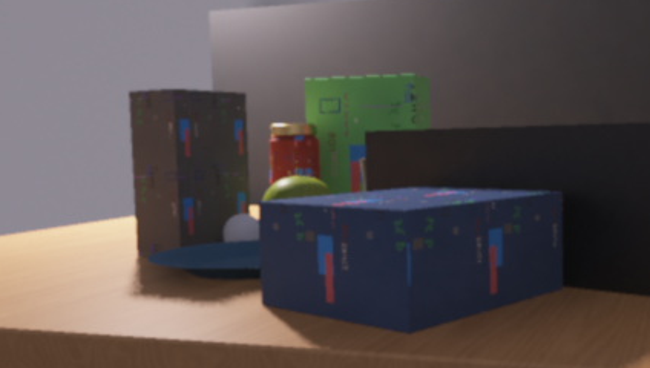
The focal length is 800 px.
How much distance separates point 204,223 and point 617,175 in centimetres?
43.8

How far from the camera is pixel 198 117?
0.821m

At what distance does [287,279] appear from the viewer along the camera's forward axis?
1.754ft

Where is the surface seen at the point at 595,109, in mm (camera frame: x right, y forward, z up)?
(425, 1216, 118)

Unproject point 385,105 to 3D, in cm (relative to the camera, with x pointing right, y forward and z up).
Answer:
(7.6, 100.4, 9.9)

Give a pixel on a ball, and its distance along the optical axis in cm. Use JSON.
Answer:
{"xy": [241, 229], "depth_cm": 81.0}

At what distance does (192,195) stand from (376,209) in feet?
1.250

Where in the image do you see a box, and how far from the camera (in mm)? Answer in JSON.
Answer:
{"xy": [187, 166], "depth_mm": 809}

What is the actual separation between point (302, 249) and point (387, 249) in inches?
3.01

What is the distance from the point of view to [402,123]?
0.997m

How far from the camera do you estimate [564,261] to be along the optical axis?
1.870 ft

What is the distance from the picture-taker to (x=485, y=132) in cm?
61.6

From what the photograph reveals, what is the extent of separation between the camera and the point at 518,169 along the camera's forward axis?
0.595m

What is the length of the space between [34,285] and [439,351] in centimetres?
39.7

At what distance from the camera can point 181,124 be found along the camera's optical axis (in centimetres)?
80.2

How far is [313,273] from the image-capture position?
0.514m
